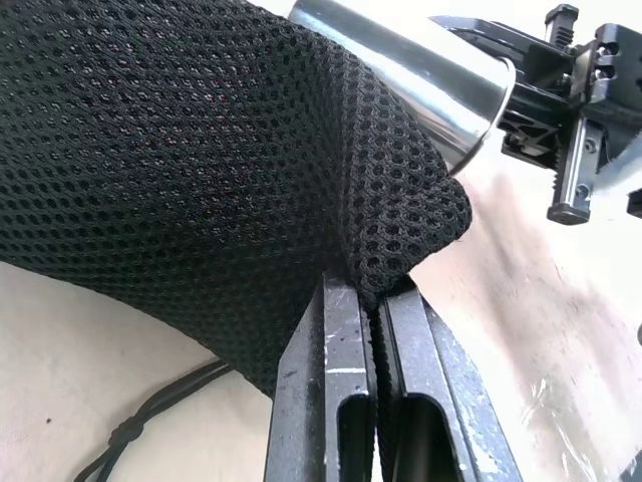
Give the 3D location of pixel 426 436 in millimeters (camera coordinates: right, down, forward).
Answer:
(15, 28, 57)

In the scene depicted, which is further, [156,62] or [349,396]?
[156,62]

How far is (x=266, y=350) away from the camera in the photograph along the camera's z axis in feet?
0.337

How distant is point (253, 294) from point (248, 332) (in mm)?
10

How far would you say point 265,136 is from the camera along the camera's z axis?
0.104 m

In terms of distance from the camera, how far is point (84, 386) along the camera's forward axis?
0.117 meters

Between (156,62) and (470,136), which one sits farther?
(470,136)

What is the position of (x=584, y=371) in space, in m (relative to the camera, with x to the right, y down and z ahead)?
(0.150, 0.072, 0.224)

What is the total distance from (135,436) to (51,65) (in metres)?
0.104

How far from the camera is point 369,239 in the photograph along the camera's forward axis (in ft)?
0.236

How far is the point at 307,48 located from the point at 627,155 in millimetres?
139

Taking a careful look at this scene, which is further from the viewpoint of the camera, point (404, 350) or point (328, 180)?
point (328, 180)

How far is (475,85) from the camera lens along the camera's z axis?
13.6 centimetres

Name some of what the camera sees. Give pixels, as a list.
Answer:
- thin black cord (126, 432)

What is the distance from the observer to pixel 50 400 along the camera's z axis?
0.113m

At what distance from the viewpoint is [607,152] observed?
0.157 metres

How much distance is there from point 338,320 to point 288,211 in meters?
0.045

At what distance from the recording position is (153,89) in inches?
3.89
